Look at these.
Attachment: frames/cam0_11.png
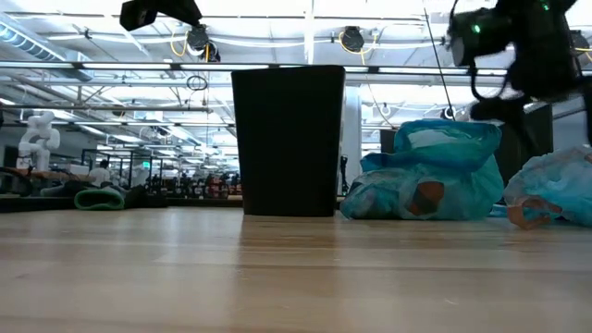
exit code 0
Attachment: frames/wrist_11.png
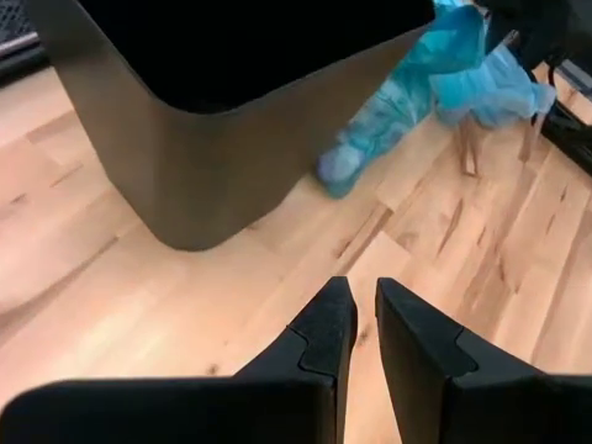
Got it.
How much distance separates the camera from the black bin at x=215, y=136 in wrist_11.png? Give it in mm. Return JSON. {"estimate_mm": 181}
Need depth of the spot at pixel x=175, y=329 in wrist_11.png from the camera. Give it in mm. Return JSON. {"estimate_mm": 344}
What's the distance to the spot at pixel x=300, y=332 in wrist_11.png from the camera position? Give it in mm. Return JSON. {"estimate_mm": 72}
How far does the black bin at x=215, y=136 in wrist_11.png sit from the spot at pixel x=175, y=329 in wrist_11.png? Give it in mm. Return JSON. {"estimate_mm": 218}
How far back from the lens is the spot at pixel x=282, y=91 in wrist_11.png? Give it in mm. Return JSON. {"estimate_mm": 179}
